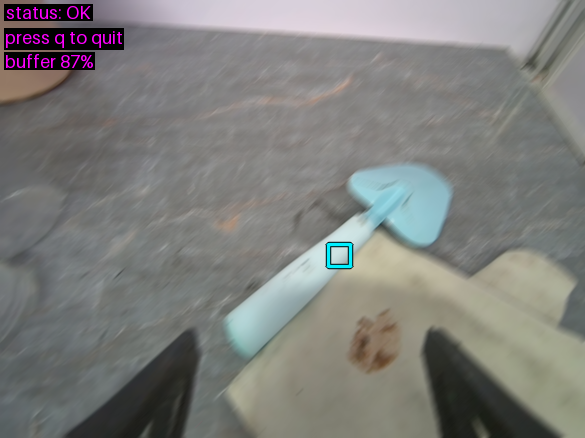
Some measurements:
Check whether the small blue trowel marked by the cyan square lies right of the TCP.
yes
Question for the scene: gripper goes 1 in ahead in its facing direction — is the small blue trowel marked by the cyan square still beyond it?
yes
